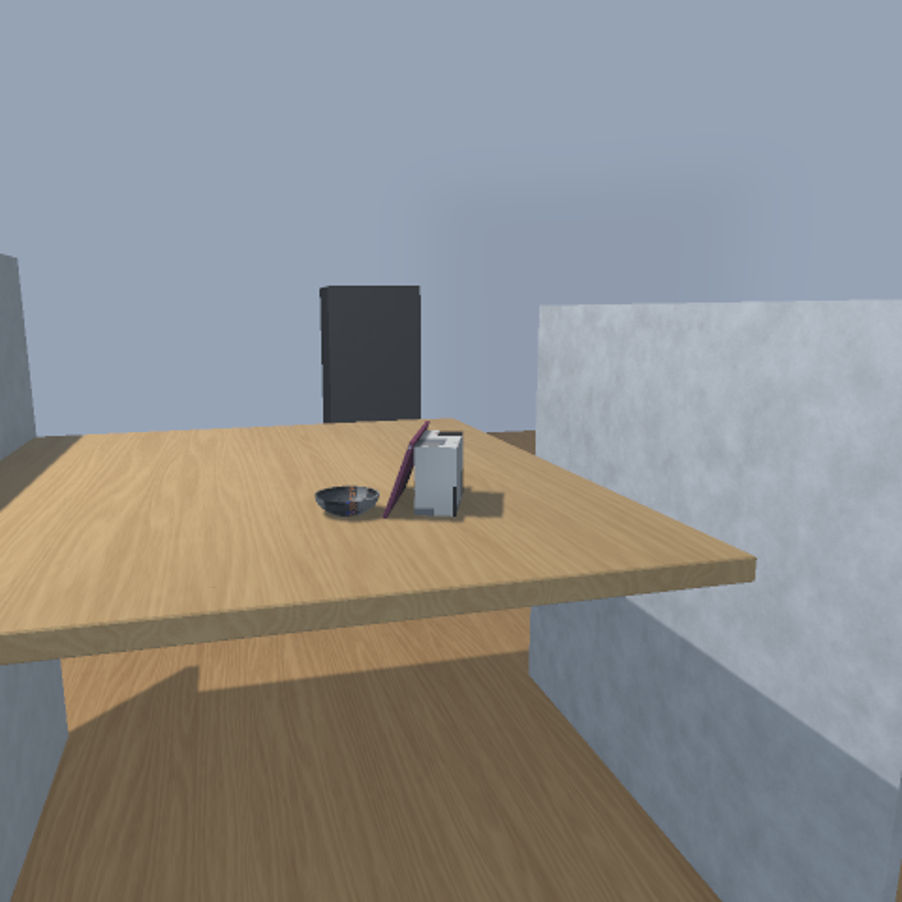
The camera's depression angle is 11 deg.
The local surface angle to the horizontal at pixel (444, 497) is 90 deg.
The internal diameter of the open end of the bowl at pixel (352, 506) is 81 millimetres.
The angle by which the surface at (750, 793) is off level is 90 deg.
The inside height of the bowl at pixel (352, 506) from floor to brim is 23 millimetres.
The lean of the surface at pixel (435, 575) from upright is 90 deg.
